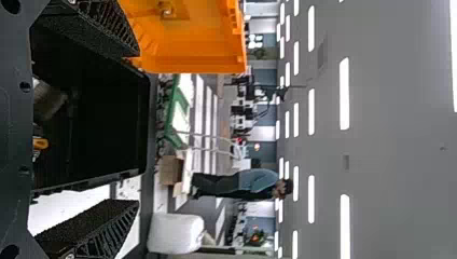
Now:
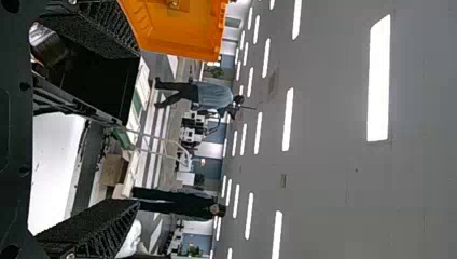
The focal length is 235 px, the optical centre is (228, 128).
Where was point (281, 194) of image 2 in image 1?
[345, 177]
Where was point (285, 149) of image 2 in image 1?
[344, 127]
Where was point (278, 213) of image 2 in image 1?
[344, 196]
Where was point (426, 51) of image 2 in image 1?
out of view
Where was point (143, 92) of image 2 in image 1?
[187, 90]
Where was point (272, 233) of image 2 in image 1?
[338, 218]
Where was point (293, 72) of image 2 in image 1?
[345, 40]
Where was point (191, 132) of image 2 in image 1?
[241, 119]
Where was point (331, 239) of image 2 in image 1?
[413, 228]
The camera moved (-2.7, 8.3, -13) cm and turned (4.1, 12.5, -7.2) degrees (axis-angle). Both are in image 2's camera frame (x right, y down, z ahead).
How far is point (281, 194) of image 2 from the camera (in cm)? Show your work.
In image 1: (345, 177)
Lens distortion: small
Without the rotation = (345, 177) rotated by (-4.1, -12.5, 7.2) degrees = (281, 201)
Shift in y = 201 − 194 = 7 px, too small to triangulate
Depth by eye ≈ 459.3 cm
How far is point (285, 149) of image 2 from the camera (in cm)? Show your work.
In image 1: (344, 127)
Lens distortion: small
Without the rotation = (344, 127) rotated by (-4.1, -12.5, 7.2) degrees = (284, 154)
Shift in y = 154 − 149 = 5 px, too small to triangulate
Depth by eye ≈ 467.7 cm
